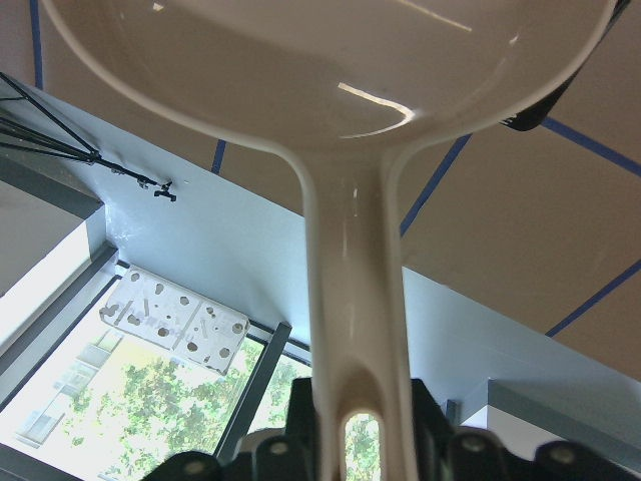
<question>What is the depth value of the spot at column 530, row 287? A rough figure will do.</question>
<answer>22 inches</answer>
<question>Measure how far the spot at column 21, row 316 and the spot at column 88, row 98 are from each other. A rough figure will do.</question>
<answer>58 inches</answer>
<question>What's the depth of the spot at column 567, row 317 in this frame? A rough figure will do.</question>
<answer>22 inches</answer>
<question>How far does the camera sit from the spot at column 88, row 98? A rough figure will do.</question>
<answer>22 inches</answer>
